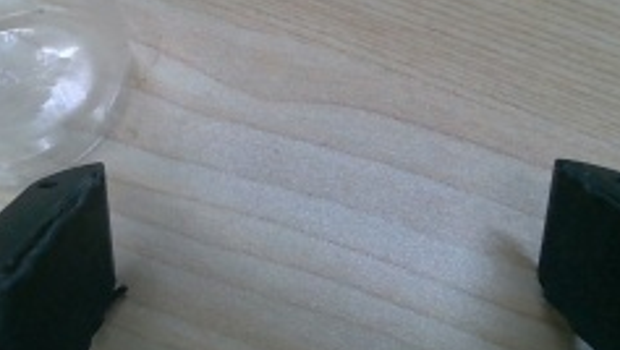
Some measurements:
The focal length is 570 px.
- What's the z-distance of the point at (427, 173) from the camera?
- Close to 115 millimeters.
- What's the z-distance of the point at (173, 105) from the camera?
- Close to 119 millimeters.
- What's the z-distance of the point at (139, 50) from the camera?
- Close to 126 millimeters.
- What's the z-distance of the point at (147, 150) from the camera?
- Close to 114 millimeters.
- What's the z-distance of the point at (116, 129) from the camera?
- Close to 116 millimeters.
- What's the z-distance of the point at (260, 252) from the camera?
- Close to 106 millimeters.
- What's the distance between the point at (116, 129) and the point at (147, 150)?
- I get 9 millimeters.
